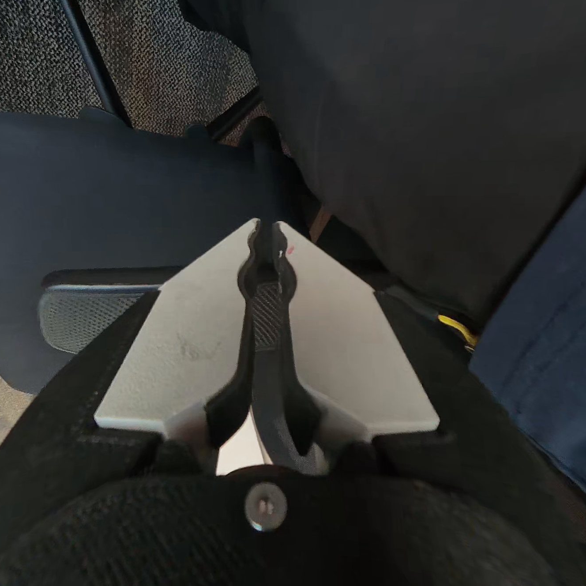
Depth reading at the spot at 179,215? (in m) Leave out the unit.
0.377
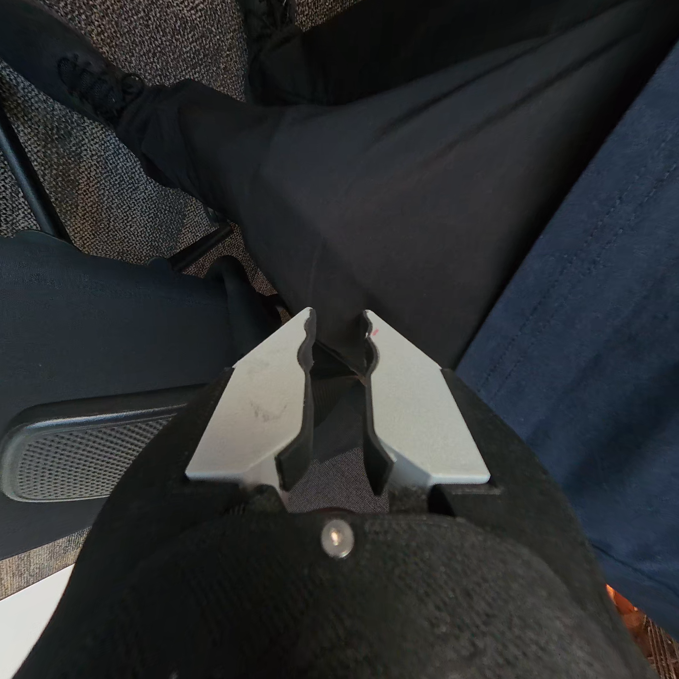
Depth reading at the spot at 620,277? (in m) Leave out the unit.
0.099
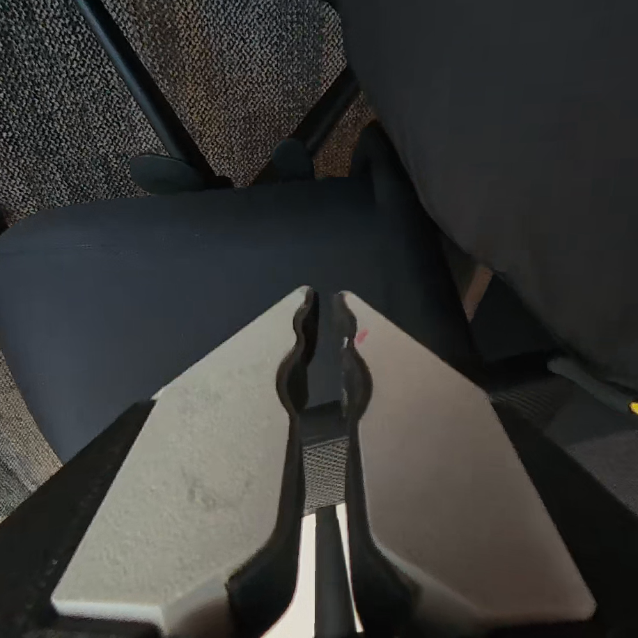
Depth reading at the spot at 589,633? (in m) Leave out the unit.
0.060
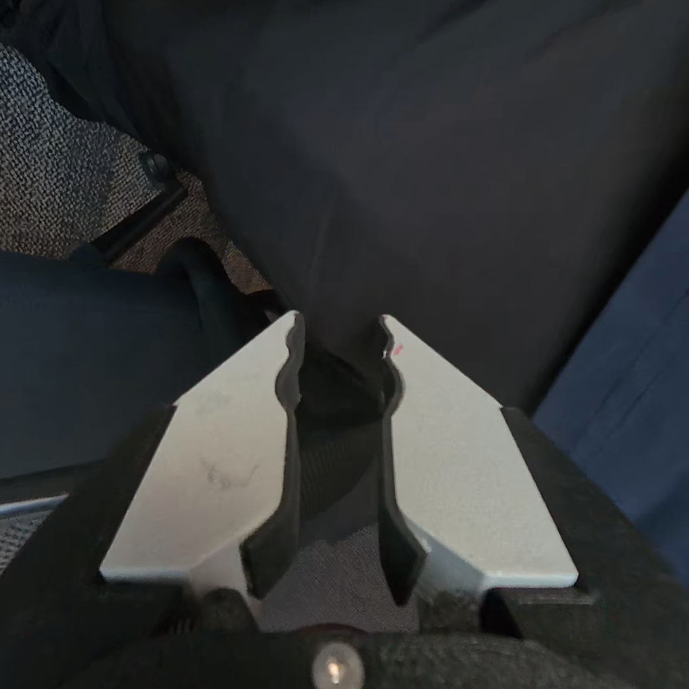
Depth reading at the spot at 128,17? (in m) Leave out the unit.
0.353
